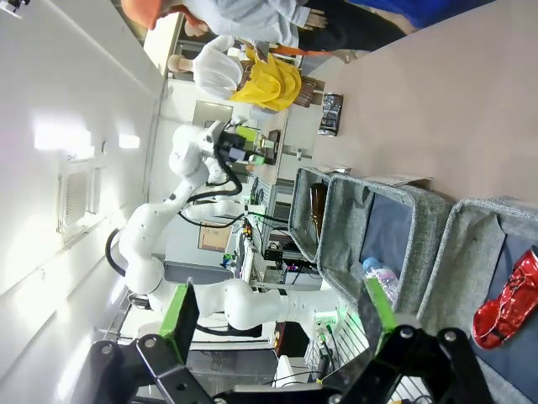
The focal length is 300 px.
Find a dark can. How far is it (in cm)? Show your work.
Position in the image: (329, 114)
Opposite edges: (327, 135), (334, 93)
Apparent span = √((334 - 327)² + (135 - 93)²) = 43 px
Actual span ≈ 13.0 cm
Distance = focal length × actual span / apparent span = 300 × 13.0 / 43 = 90.7 cm
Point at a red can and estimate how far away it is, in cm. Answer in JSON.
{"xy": [508, 304], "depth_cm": 23.8}
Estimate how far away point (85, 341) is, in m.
3.103
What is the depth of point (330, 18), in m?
1.037
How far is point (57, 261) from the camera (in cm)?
245.3
